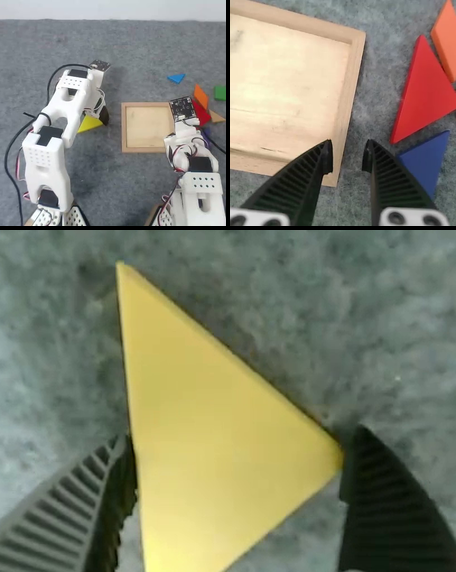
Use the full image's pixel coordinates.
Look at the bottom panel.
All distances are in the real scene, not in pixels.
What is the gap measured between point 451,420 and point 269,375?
0.044m

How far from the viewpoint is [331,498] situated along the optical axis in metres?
0.126

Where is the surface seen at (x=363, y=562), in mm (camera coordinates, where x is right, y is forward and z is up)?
(22, 86, -26)

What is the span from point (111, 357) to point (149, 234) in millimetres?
27

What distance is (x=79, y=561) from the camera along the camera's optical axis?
85mm

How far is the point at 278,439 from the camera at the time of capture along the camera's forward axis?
0.112 m

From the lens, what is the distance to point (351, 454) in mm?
114

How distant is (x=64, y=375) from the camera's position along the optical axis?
0.350ft

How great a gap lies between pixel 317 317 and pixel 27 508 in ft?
0.224

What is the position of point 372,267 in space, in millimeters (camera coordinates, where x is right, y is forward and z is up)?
(28, 100, 26)

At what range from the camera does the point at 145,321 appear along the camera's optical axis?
99 millimetres

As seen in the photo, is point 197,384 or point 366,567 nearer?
point 366,567

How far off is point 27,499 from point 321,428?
0.065 meters

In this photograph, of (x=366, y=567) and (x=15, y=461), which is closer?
(x=366, y=567)

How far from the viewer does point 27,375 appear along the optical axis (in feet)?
0.347

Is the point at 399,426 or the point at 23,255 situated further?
the point at 399,426

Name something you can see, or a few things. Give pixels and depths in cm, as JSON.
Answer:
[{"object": "yellow triangle", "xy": [209, 475], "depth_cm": 11.5}]

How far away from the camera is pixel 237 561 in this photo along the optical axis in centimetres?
13.2
